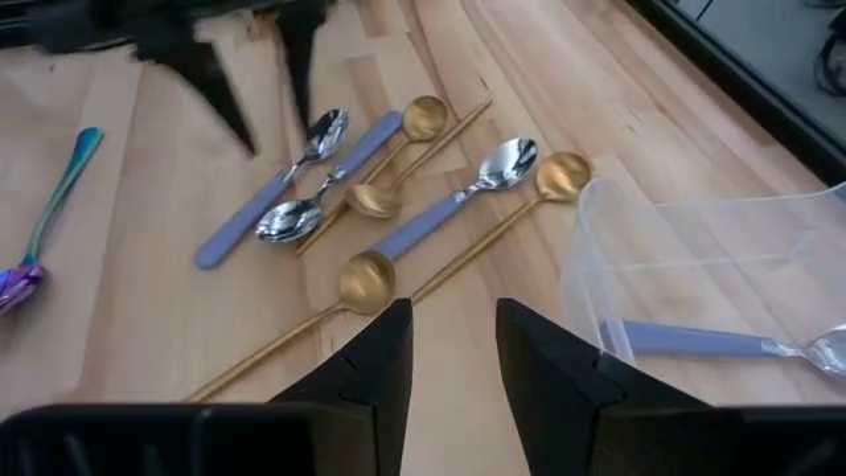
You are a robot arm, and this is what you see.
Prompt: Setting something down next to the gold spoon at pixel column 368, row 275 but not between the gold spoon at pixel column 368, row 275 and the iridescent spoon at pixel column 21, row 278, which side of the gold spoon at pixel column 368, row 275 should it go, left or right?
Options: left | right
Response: right

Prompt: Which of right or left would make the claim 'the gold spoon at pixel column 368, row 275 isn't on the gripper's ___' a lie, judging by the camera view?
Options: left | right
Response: left

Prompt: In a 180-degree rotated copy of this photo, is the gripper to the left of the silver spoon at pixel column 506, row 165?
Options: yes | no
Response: no

